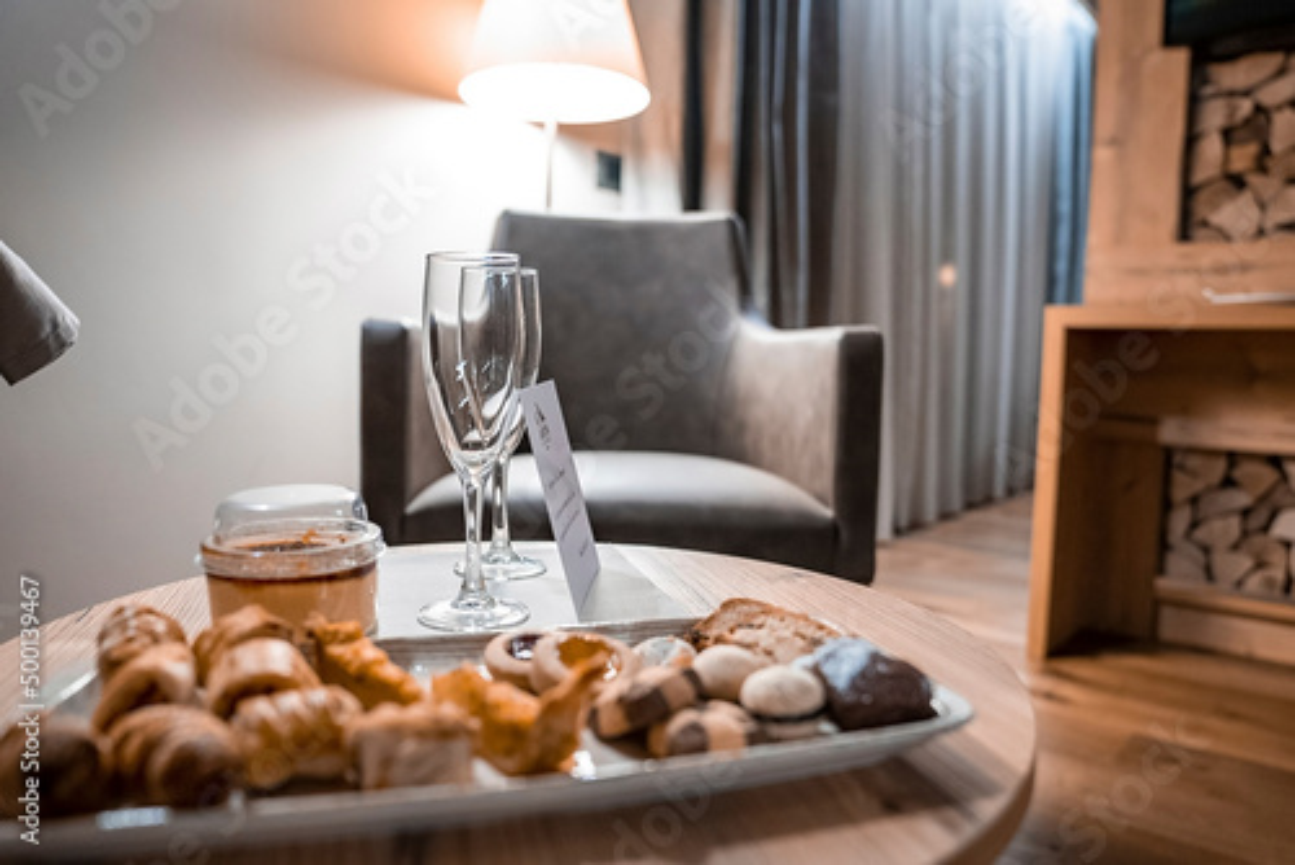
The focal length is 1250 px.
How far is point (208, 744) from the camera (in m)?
0.484
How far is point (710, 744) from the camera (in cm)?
52.8
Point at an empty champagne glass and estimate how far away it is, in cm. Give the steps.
Position in the image: (472, 405)
Opposite edges: (472, 255), (472, 630)
Size in pixels = 630 − 255 = 375 px
Actual size ≈ 23.0 cm
Depth = focal length × actual size ÷ size in pixels = 1250 × 23.0 ÷ 375 = 76.7 cm
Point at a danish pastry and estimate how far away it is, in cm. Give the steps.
Position in the image: (762, 630)
Opposite edges: (695, 625), (843, 635)
Size in pixels = √((843 − 695)² + (635 − 625)²) = 148 px
Actual size ≈ 7.8 cm
Depth = focal length × actual size ÷ size in pixels = 1250 × 7.8 ÷ 148 = 65.9 cm
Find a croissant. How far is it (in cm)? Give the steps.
Position in the image: (177, 757)
Opposite edges: (112, 741), (242, 773)
Size in pixels = √((242 − 112)² + (773 − 741)²) = 134 px
Actual size ≈ 5.2 cm
Depth = focal length × actual size ÷ size in pixels = 1250 × 5.2 ÷ 134 = 48.5 cm
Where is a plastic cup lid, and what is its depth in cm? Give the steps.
Position in the image: (288, 506)
Opposite edges: (216, 514), (363, 501)
Size in pixels = √((363 − 216)² + (514 − 501)²) = 148 px
Actual size ≈ 8.8 cm
Depth = focal length × actual size ÷ size in pixels = 1250 × 8.8 ÷ 148 = 74.3 cm
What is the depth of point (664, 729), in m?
0.543
